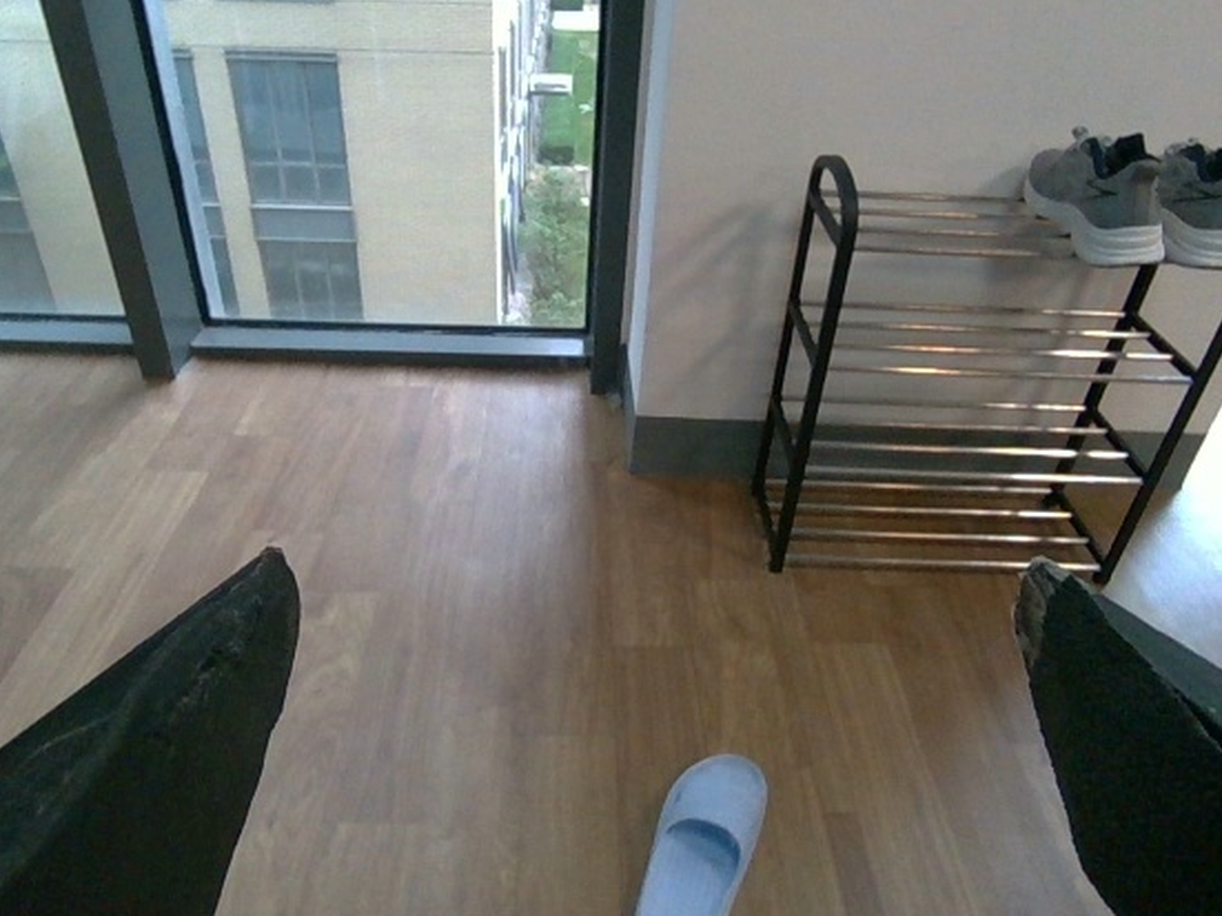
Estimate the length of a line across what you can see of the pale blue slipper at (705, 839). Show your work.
Real size ≈ 8.8 cm
Edge pixels: (657, 827), (752, 851)
Size in pixels = √((752 - 657)² + (851 - 827)²) = 98 px
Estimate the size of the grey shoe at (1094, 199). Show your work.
Real size ≈ 12.8 cm
Edge pixels: (1094, 138), (1094, 265)
Size in pixels = 265 - 138 = 127 px
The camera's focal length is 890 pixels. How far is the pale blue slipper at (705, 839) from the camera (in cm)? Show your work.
Depth = focal length × real size / size in pixels = 890 × 8.8 / 98 = 79.9 cm
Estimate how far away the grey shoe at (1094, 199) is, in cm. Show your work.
Depth = focal length × real size / size in pixels = 890 × 12.8 / 127 = 89.7 cm
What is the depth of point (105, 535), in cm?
119.6
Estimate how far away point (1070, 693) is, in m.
0.089
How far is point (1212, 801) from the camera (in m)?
0.073
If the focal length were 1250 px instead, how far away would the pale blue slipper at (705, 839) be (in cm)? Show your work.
Depth = focal length × real size / size in pixels = 1250 × 8.8 / 98 = 112.2 cm
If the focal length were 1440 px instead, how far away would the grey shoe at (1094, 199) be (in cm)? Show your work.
Depth = focal length × real size / size in pixels = 1440 × 12.8 / 127 = 145.1 cm
